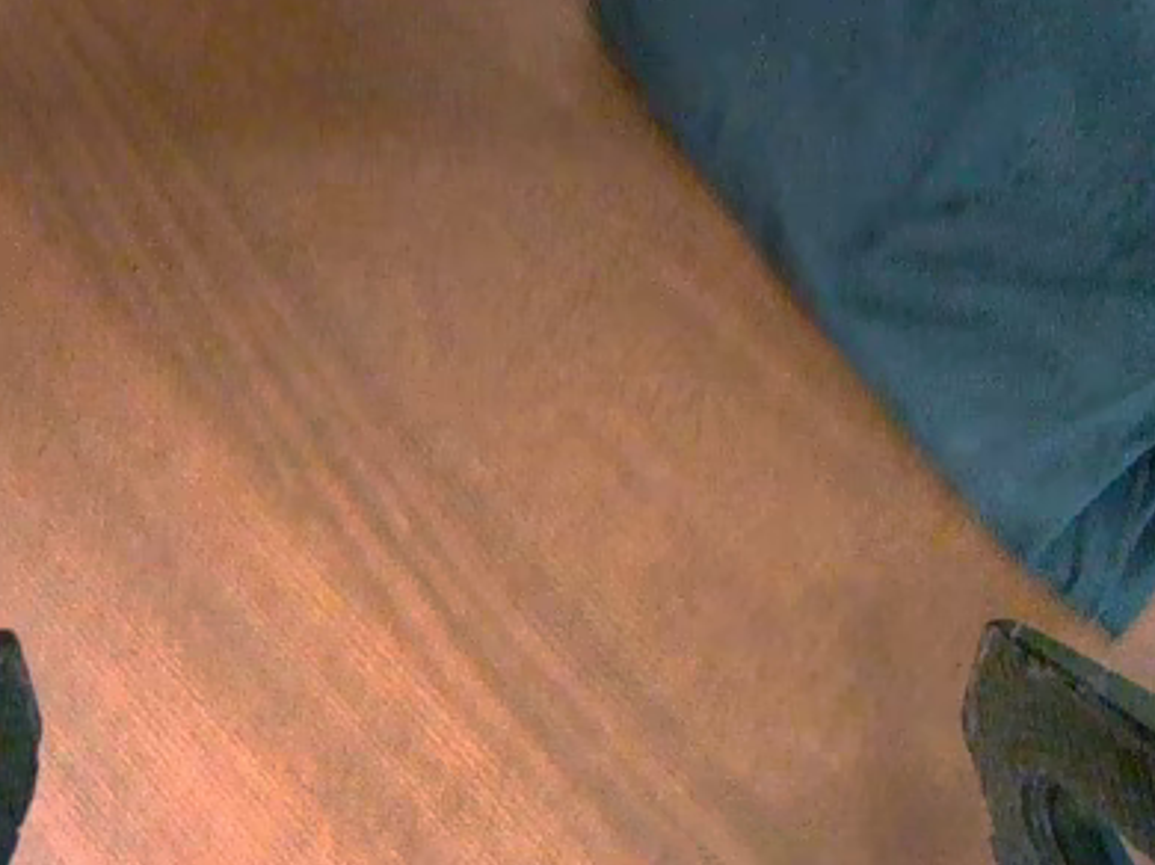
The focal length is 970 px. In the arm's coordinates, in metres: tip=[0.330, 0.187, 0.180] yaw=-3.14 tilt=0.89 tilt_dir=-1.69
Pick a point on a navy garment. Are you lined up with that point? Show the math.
Navy garment: at (1094, 220)
Where the gripper would land if it went straight down: (406, 740)
Error right in the image ≈ 0.219 m
Error up in the image ≈ 0.162 m
Image right, in the arm's axes = (cos(yaw), sin(yaw)) = (cos(-3.14), sin(-3.14)) = (-1.000, -0.002)
Image up, in the arm's axes = (-sin(yaw), cos(yaw)) = (0.002, -1.000)
Move = error right × image right + error up × image up = 0.219 × (-1.000, -0.002) + 0.162 × (0.002, -1.000) = (-0.219, -0.162) m
Target = tip + move = (0.330, 0.187) + (-0.219, -0.162) = (0.111, 0.025) m
Distance to move = √((-0.219)² + (-0.162)²) = 0.272 m
Lined up (within 0.02 m)? 0.272 ≥ 0.02, so no
